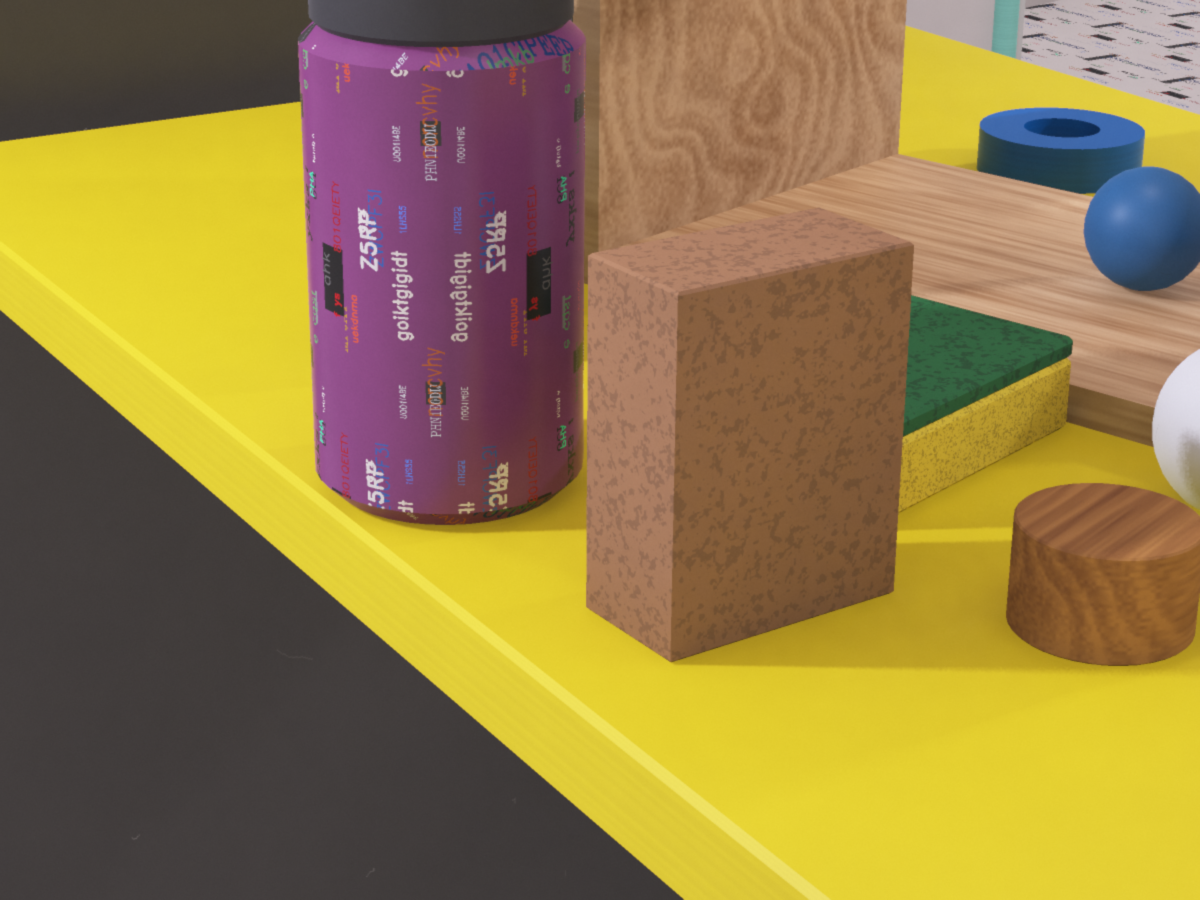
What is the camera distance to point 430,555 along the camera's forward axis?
2.179 feet

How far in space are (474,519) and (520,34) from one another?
138 mm

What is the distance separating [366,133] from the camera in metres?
0.638

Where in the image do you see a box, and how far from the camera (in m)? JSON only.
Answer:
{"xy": [744, 427], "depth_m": 0.594}

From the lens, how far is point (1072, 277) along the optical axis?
854 millimetres

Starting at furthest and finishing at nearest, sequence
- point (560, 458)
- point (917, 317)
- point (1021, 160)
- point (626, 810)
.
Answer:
point (1021, 160), point (917, 317), point (560, 458), point (626, 810)

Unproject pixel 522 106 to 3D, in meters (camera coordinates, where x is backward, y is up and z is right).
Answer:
(-0.639, 0.091, -0.020)

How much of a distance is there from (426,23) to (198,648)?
674mm

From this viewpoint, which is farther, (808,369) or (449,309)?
(449,309)

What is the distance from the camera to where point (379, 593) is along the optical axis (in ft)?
2.212

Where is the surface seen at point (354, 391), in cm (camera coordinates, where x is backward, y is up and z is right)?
(-67.0, 1.6, -6.8)

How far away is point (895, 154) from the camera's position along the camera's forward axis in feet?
3.296

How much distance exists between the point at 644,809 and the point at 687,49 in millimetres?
394

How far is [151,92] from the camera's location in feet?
3.709

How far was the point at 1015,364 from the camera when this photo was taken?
2.364 ft

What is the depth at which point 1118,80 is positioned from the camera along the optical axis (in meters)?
5.198

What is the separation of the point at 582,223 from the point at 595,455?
0.091 meters

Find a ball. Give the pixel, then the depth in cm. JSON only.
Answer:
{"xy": [1144, 228], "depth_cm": 81.5}

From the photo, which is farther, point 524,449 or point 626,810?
point 524,449
